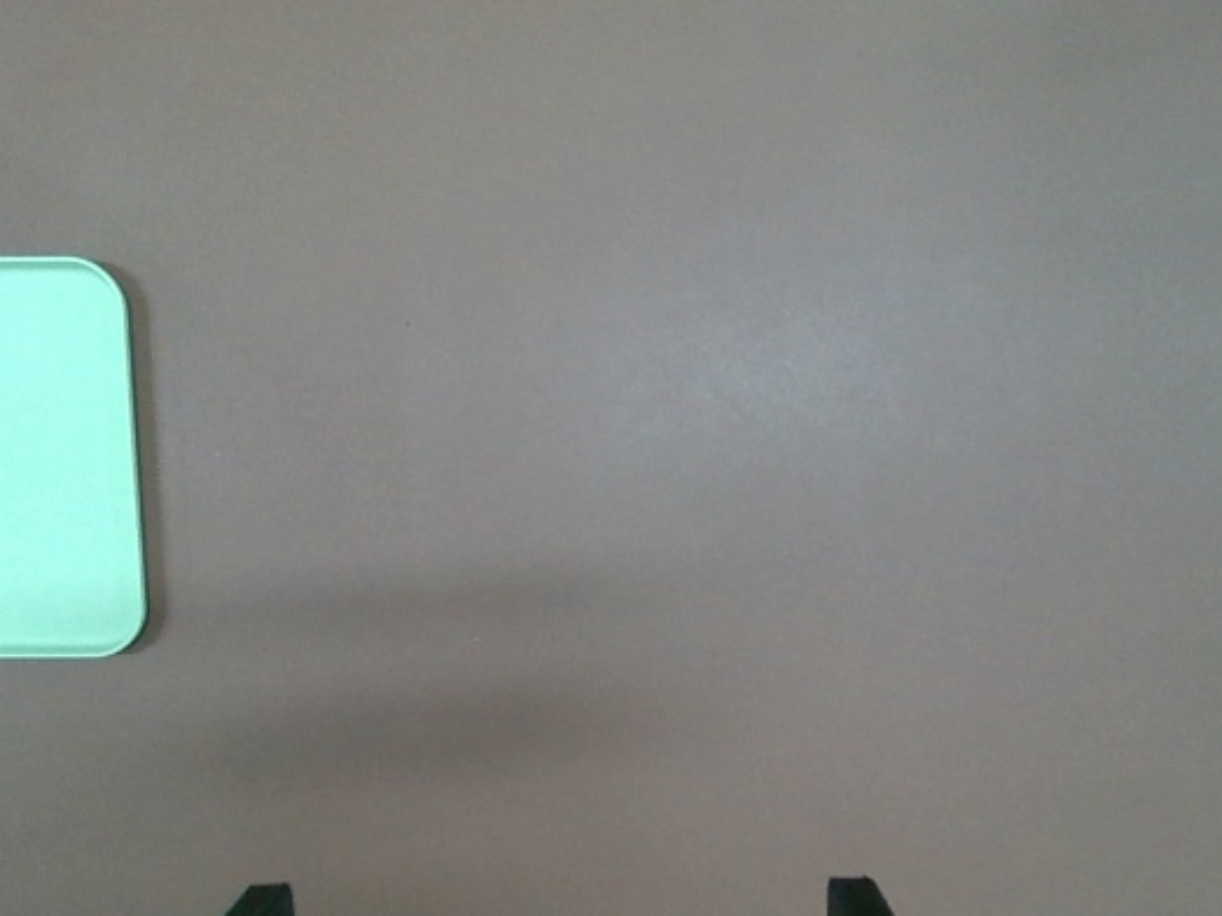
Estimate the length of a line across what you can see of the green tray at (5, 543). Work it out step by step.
Actual span: about 26.6 cm
Edges: (7, 260), (7, 655)
Apparent span = 655 - 260 = 395 px
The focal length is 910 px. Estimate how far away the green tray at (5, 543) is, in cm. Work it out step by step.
Distance from the camera = focal length * actual span / apparent span = 910 * 26.6 / 395 = 61.3 cm
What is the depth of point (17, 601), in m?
0.615
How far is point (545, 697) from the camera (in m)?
0.627
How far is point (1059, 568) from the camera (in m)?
0.616
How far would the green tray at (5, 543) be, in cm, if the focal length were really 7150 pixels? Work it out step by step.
Distance from the camera = focal length * actual span / apparent span = 7150 * 26.6 / 395 = 481.5 cm
